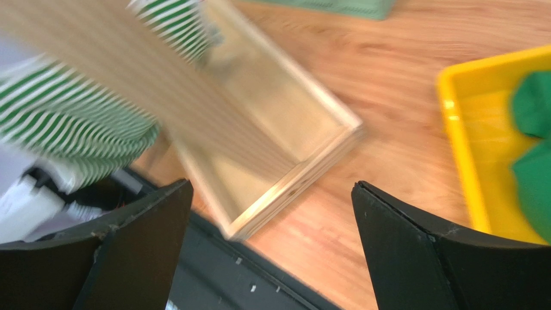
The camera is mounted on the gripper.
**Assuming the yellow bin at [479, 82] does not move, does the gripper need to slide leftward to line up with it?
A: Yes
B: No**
B

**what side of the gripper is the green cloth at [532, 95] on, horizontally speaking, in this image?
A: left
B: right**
B

